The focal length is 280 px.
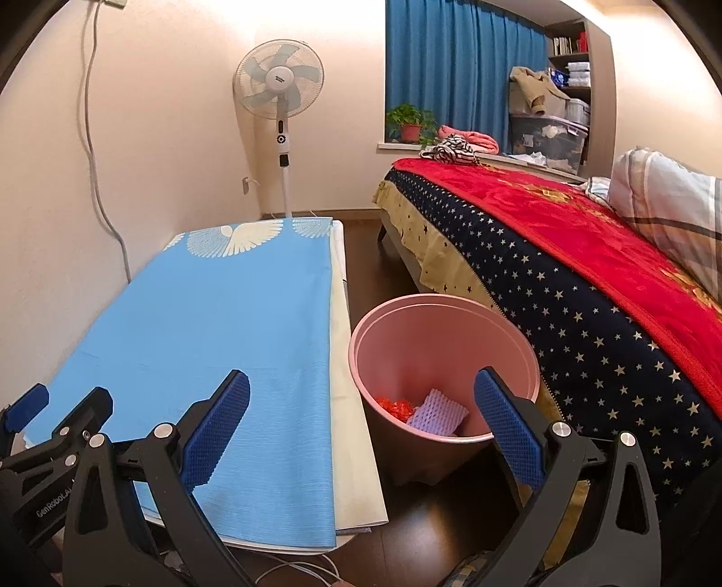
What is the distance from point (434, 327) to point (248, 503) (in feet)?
1.203

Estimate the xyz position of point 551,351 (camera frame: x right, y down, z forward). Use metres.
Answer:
(0.234, 0.067, 0.276)

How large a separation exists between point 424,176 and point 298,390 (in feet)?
2.308

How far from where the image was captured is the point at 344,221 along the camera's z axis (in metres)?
1.732

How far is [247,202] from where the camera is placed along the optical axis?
1359mm

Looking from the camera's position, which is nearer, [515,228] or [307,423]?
[307,423]

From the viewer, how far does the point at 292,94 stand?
3.470ft

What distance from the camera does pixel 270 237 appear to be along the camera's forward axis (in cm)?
61.6

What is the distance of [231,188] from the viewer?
3.631 ft

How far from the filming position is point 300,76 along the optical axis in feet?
3.254

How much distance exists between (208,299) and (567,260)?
1.724ft

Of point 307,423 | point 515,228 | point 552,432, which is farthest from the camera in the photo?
point 515,228

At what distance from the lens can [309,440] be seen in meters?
0.211

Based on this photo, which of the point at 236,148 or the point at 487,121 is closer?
the point at 236,148

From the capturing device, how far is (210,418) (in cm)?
7.4

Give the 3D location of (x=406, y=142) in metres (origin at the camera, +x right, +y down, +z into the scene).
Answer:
(0.322, -1.078, 1.706)

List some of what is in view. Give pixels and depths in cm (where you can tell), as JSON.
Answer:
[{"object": "bed", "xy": [587, 281], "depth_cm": 23.7}, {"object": "crumpled orange-red wrapper", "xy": [397, 406], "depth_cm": 46.2}, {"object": "purple foam net sleeve", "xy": [436, 411]}, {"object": "pink bin", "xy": [444, 361], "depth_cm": 45.9}, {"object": "standing fan", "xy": [280, 89], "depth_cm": 98.7}]

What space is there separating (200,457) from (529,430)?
100 mm
